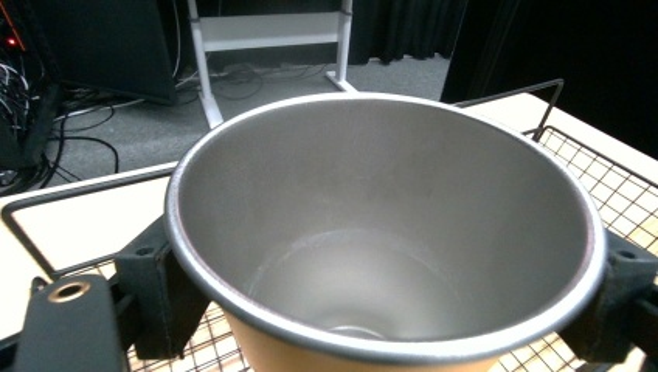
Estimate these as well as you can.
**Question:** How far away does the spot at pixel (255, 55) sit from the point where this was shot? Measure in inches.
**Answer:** It's roughly 77.0 in from the lens.

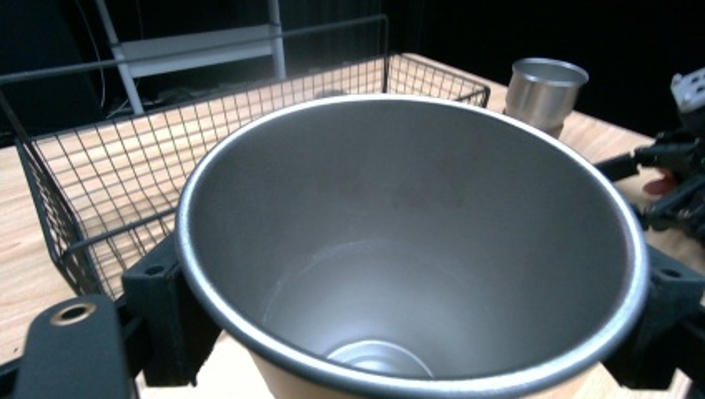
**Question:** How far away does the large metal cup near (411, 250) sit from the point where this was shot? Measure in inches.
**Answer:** It's roughly 4.7 in from the lens.

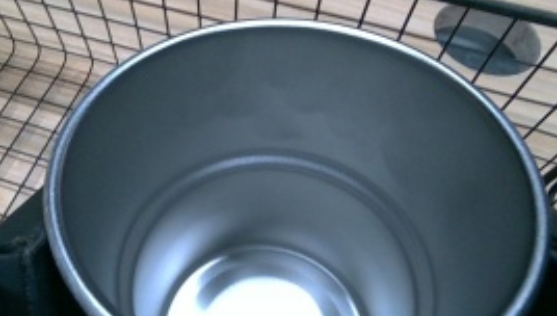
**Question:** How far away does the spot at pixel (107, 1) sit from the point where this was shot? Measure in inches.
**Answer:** It's roughly 8.6 in from the lens.

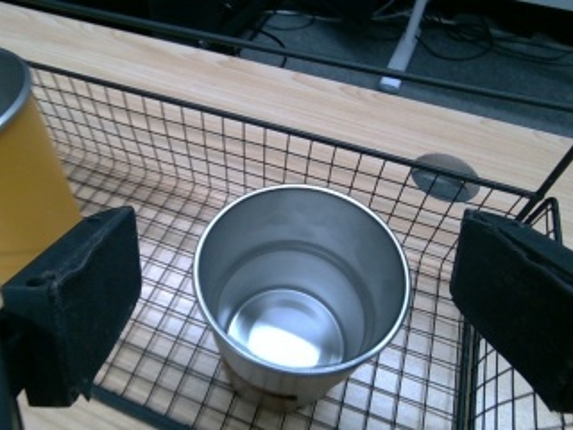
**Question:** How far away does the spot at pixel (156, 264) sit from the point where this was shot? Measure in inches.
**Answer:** It's roughly 9.2 in from the lens.

